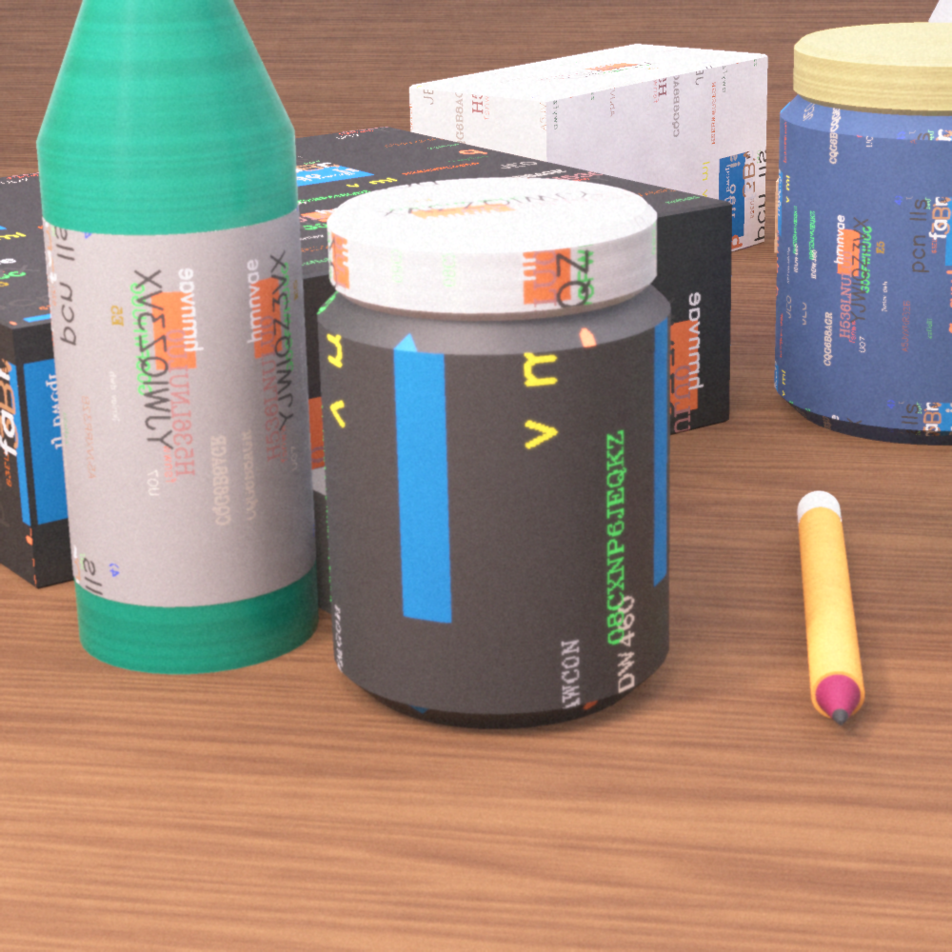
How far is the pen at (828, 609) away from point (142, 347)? roughly 5.9 inches
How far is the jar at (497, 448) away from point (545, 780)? roughly 2.4 inches
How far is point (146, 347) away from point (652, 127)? roughly 14.5 inches
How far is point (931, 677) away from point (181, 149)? roughly 7.1 inches
